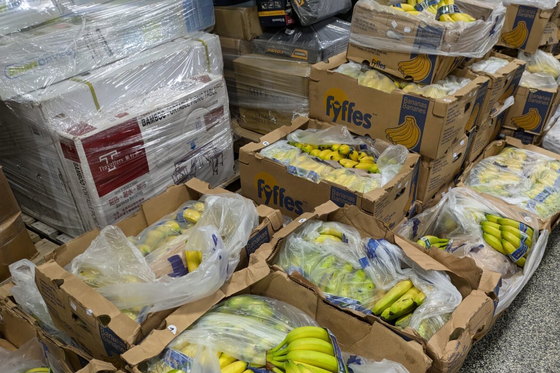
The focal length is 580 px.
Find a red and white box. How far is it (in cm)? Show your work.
Position in the image: (148, 149)
Edges: (70, 185), (228, 110)
Size in the image = √((228 - 70)² + (185 - 110)²) = 175 px
Physical size ≈ 46.0 cm
Distance = focal length · physical size / size in the image = 580 · 46.0 / 175 = 152.5 cm
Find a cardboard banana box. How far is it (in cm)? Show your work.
Position in the image: (305, 301)
Edges: (125, 353), (423, 350)
Size in the image = √((423 - 125)² + (353 - 350)²) = 298 px
Physical size ≈ 57.7 cm
Distance = focal length · physical size / size in the image = 580 · 57.7 / 298 = 112.3 cm
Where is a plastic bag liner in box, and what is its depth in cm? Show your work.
Position in the image: (180, 283)
Edges: (89, 285), (257, 223)
Size in the image = √((257 - 89)² + (285 - 223)²) = 179 px
Physical size ≈ 35.8 cm
Distance = focal length · physical size / size in the image = 580 · 35.8 / 179 = 116.0 cm
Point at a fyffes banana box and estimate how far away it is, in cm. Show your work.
Position in the image: (99, 310)
Edges: (55, 324), (263, 205)
Size in the image = √((263 - 55)² + (324 - 205)²) = 240 px
Physical size ≈ 46.2 cm
Distance = focal length · physical size / size in the image = 580 · 46.2 / 240 = 111.7 cm
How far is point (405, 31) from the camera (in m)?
1.52
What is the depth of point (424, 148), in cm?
158.8
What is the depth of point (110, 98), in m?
1.49
